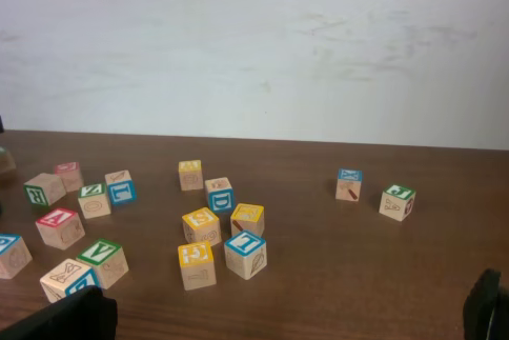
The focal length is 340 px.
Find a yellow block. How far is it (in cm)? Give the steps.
Position in the image: (195, 253)
Opposite edges: (179, 256), (210, 251)
Apparent span = √((210 − 179)² + (256 − 251)²) = 31 px
Real span ≈ 2.9 cm
Distance from the camera = focal length × real span ÷ apparent span = 340 × 2.9 ÷ 31 = 31.8 cm
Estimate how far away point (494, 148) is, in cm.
59.6
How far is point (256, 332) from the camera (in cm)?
28.2
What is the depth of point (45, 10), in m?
0.560
